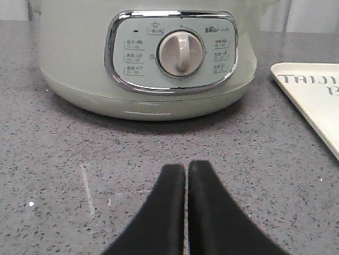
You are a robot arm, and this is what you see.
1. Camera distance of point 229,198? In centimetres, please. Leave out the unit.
9.4
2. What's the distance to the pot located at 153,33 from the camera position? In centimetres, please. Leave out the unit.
32.5
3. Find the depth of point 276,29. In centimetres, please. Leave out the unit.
78.3
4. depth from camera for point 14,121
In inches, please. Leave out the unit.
15.4
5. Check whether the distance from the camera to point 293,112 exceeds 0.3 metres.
Yep.
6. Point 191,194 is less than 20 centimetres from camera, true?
Yep.
